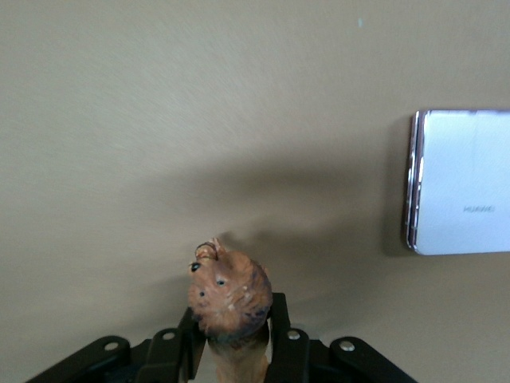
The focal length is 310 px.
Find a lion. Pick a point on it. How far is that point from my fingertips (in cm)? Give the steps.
Where the fingertips would meet: pixel (238, 311), depth ~ 16.4 cm
Lion: pixel (229, 299), depth ~ 12.1 cm
Forward = object depth - fingertip depth = 12.1 - 16.4 = -4.3 cm
Right of the fingertips ~ -0.1 cm
Down from the fingertips ~ -2.1 cm
Total distance = sqrt(forward**2 + right**2 + down**2) = sqrt((-4.3)**2 + (-0.1)**2 + (-2.1)**2) = 4.8 cm
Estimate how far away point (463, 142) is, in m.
0.176
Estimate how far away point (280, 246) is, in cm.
19.3
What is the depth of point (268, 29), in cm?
16.9
